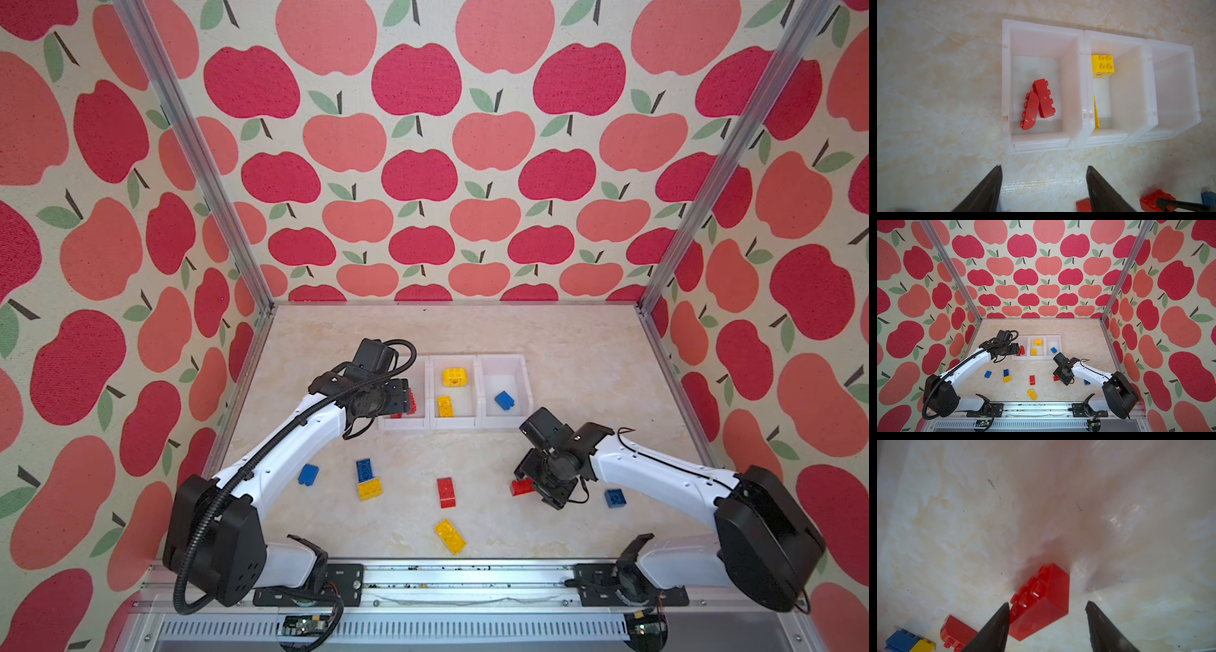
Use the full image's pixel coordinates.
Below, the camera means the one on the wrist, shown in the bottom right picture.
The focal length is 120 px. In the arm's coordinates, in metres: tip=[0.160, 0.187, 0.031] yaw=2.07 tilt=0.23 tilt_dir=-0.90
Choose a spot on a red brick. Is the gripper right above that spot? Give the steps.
Red brick: pixel (1053, 586)
Spot straight below the gripper: (1046, 609)
Gap right in the image ~ 0.005 m
Gap up in the image ~ 0.026 m
Image right, in the arm's axes = (cos(yaw), sin(yaw)) = (cos(2.07), sin(2.07)) = (-0.479, 0.878)
Image up, in the arm's axes = (-sin(yaw), cos(yaw)) = (-0.878, -0.479)
Move = gap right * image right + gap up * image up = 0.005 * (-0.479, 0.878) + 0.026 * (-0.878, -0.479) = (-0.025, -0.008) m
Goal = tip + move = (0.160, 0.187) + (-0.025, -0.008) = (0.135, 0.179) m
Distance to move = sqrt((-0.025)**2 + (-0.008)**2) = 0.026 m
Lined up (within 0.02 m)? 0.026 >= 0.02, so no
